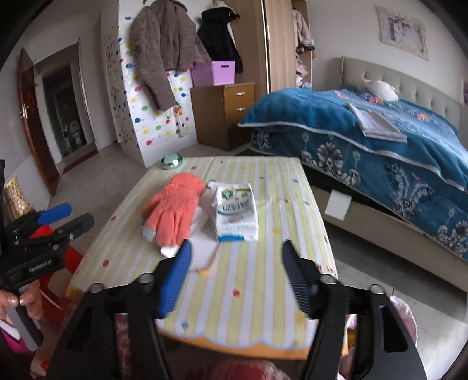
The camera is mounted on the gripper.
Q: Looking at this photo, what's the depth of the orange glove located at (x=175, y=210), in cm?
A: 28.1 centimetres
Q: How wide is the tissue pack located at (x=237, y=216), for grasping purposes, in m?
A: 0.065 metres
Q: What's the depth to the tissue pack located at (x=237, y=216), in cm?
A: 27.3 centimetres
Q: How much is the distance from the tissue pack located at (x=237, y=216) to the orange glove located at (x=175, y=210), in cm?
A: 10.0 centimetres
